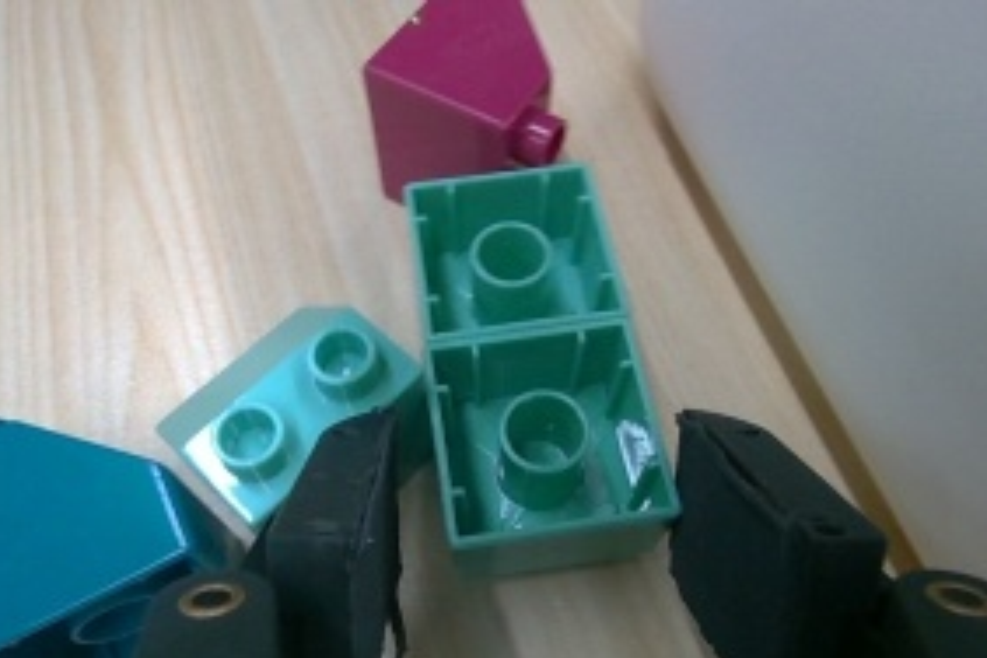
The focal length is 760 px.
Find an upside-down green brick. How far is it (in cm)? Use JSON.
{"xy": [537, 435], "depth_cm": 9.9}
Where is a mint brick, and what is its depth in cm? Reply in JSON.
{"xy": [292, 411], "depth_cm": 9.4}
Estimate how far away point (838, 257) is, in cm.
11.0
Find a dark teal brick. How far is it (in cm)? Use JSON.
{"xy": [47, 533], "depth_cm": 9.4}
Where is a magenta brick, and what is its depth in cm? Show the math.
Location: (460, 82)
Opposite edges: (373, 110), (551, 71)
Span in the image = sqrt((551 - 373)^2 + (110 - 71)^2) = 182 px
Physical span: about 3.2 cm
Distance = focal length * physical span / span in the image = 760 * 3.2 / 182 = 13.4 cm
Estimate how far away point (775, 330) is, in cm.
14.1
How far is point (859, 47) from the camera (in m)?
0.092
